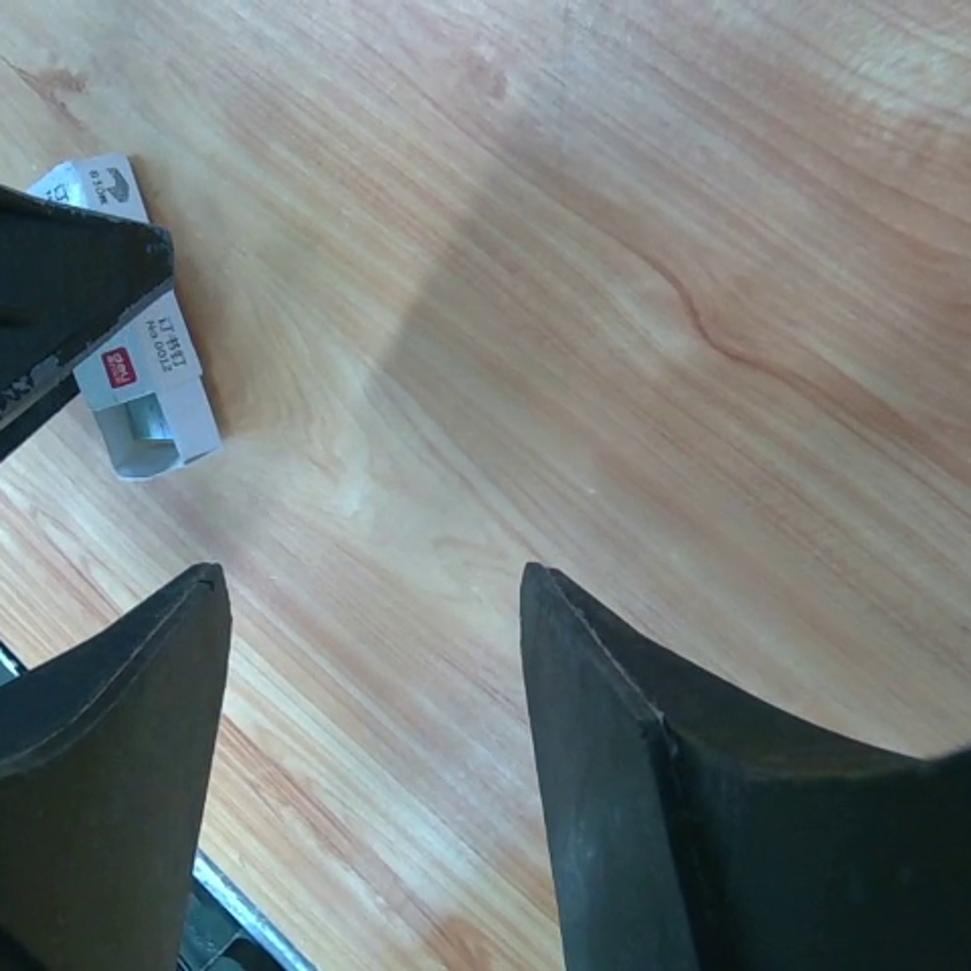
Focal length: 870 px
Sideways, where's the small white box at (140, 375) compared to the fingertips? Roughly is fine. Left by 5 cm
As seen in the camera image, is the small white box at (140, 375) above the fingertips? Yes
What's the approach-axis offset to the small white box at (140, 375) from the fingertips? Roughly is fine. 6 cm
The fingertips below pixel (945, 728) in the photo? No
